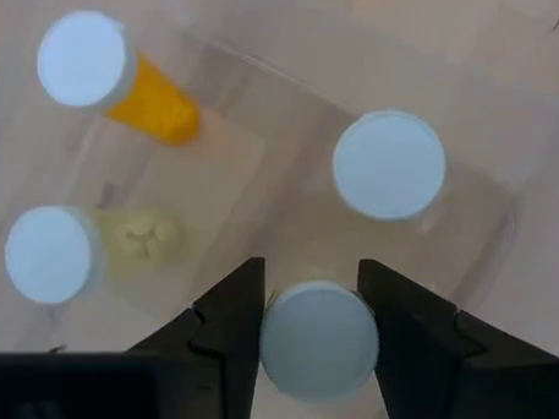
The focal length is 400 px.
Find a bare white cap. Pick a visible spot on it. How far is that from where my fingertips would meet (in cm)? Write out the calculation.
Where the fingertips would meet: pixel (317, 282), depth ≈ 11.0 cm
Bare white cap: pixel (55, 262), depth ≈ 10.6 cm
Forward = object depth − fingertip depth = 10.6 − 11.0 = -0.4 cm
Right of the fingertips ≈ -7.1 cm
Down from the fingertips ≈ -0.6 cm
Distance = √(forward² + right² + down²) = √((-0.4)² + (-7.1)² + (-0.6)²) = 7.1 cm
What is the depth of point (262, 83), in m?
0.166
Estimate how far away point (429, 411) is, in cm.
6.7
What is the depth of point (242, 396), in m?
0.079
